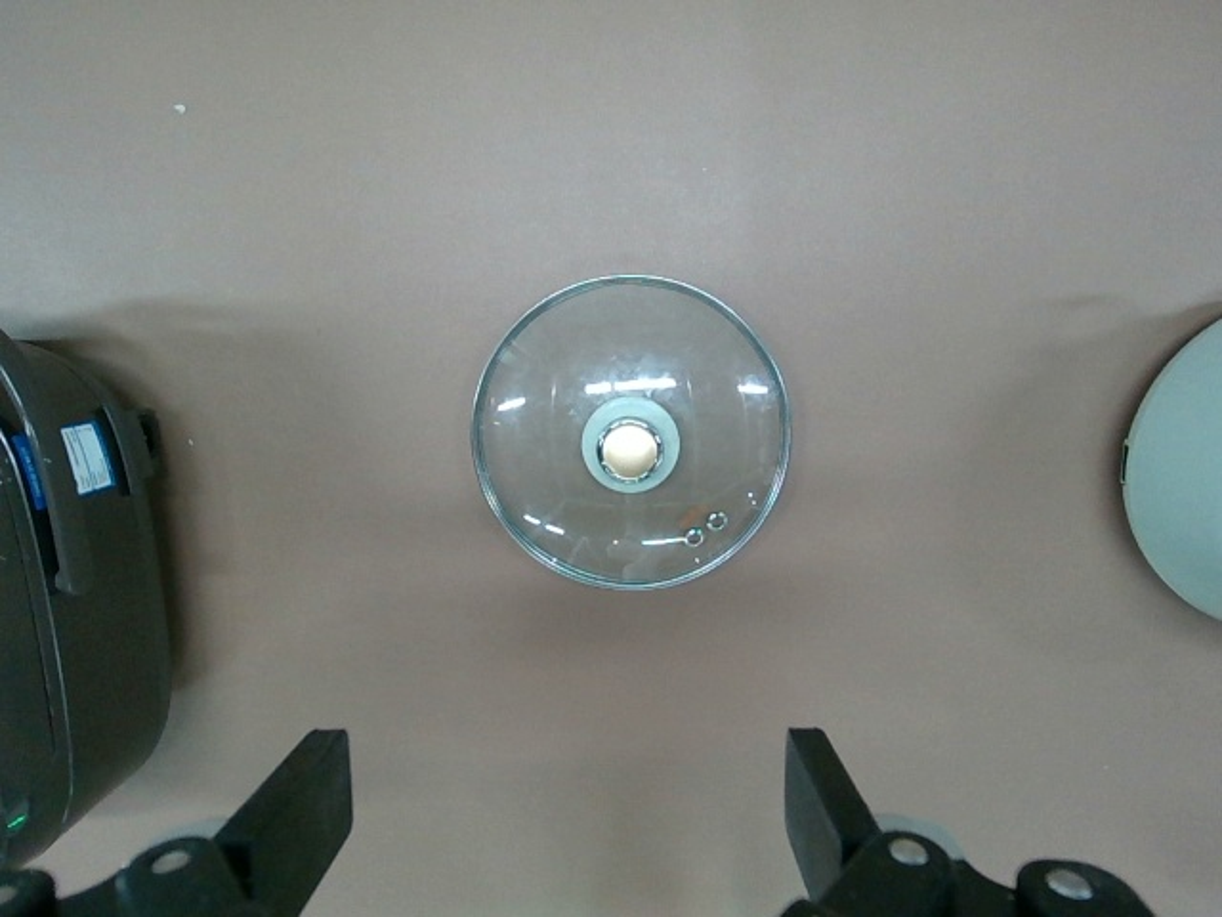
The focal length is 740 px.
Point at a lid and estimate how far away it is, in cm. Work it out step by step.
Pixel: (631, 428)
Edges: (472, 431), (789, 431)
Size in the image = 789 - 472 = 317 px
True size ≈ 23.8 cm
Depth = focal length * true size / size in the image = 740 * 23.8 / 317 = 55.6 cm
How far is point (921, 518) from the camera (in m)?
0.56
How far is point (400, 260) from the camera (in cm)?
54.4
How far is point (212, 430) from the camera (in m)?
0.57
